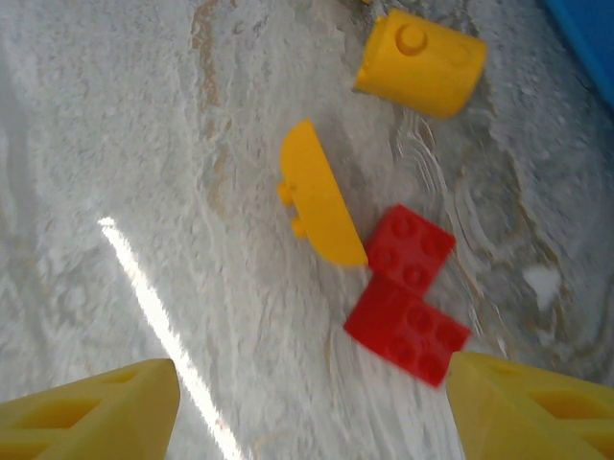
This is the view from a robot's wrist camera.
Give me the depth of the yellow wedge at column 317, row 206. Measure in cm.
15 cm
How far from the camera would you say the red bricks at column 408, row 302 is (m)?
0.17 m
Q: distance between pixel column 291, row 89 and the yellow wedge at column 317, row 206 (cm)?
7 cm
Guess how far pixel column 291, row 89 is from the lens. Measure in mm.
181 mm
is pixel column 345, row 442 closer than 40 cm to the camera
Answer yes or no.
Yes
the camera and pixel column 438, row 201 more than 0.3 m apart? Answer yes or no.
No
